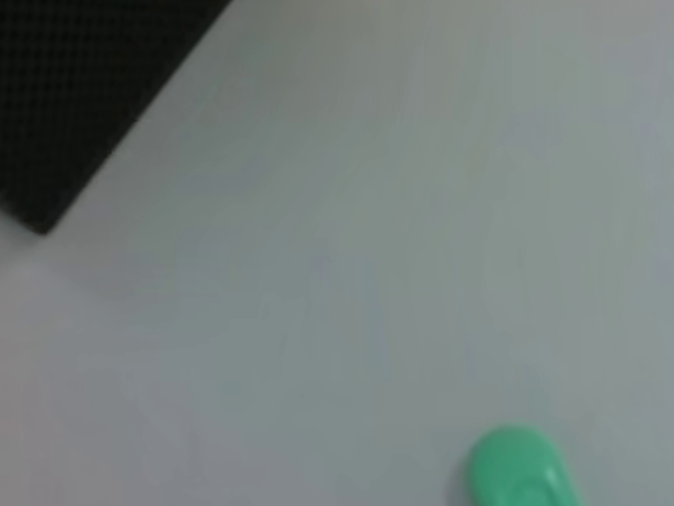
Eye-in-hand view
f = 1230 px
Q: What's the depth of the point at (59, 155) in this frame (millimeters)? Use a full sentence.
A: From where the picture was taken, the point at (59, 155) is about 203 mm away.
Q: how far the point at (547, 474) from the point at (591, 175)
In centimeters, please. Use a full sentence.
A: The point at (547, 474) and the point at (591, 175) are 5.4 cm apart.
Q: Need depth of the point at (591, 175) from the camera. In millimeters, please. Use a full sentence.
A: The z-distance from the camera to the point at (591, 175) is 219 mm.
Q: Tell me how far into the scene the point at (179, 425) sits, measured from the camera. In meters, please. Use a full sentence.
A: The distance from the camera to the point at (179, 425) is 0.208 m.
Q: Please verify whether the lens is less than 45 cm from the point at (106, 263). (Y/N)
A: Y
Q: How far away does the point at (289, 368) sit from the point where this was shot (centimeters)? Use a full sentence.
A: The estimated depth of the point at (289, 368) from the camera is 21.1 cm.
